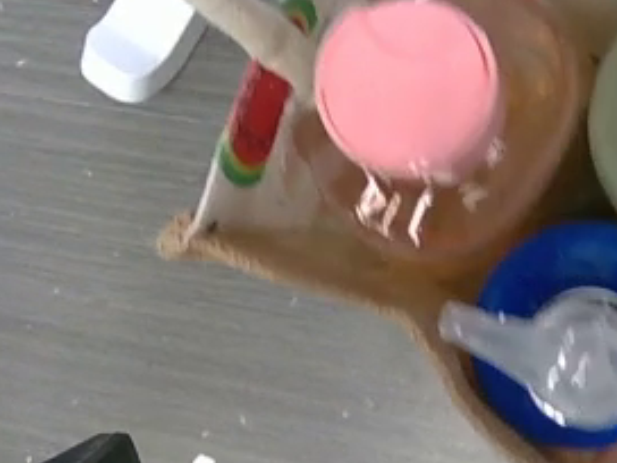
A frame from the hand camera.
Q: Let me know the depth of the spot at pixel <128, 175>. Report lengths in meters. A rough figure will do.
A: 0.39 m
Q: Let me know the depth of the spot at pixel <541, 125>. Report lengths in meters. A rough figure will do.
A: 0.19 m
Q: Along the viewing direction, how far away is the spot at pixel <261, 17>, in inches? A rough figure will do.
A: 8 in
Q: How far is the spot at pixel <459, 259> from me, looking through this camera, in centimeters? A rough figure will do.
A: 20 cm
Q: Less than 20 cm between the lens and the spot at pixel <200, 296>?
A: No
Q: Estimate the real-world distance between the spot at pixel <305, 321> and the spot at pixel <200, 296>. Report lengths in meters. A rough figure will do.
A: 0.05 m
